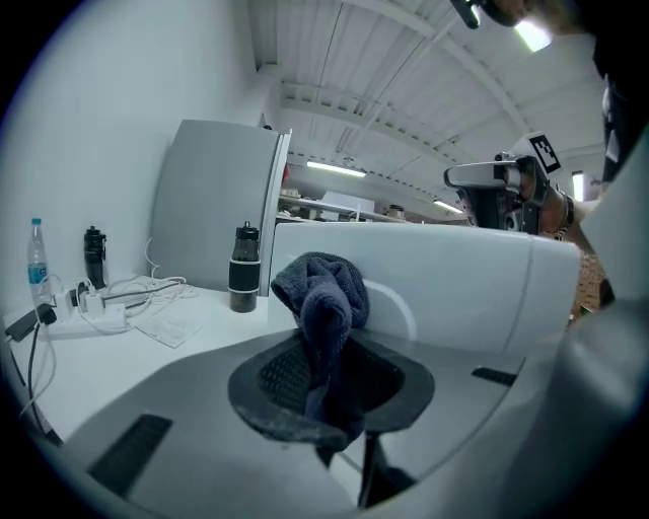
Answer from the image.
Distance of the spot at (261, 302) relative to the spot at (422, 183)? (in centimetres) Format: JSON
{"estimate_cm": 438.8}

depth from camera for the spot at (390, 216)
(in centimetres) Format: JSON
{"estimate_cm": 367.9}

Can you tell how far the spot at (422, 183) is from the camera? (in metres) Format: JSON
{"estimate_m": 3.338}

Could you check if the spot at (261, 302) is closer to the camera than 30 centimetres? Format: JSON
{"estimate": false}

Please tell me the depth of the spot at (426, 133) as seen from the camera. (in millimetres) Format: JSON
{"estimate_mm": 1715}

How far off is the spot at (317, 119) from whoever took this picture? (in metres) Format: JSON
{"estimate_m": 1.926}

